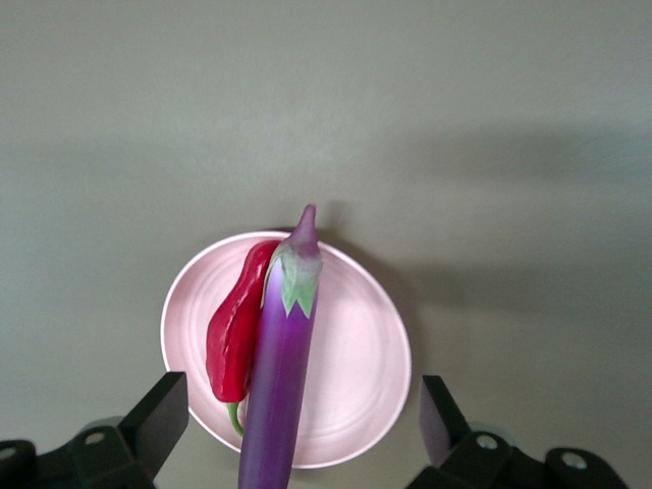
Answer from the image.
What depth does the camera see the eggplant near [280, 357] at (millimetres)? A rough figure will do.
About 260 mm.
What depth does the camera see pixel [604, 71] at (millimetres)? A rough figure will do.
About 236 mm.
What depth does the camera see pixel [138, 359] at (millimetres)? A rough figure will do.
About 362 mm.
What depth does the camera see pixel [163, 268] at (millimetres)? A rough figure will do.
About 334 mm.
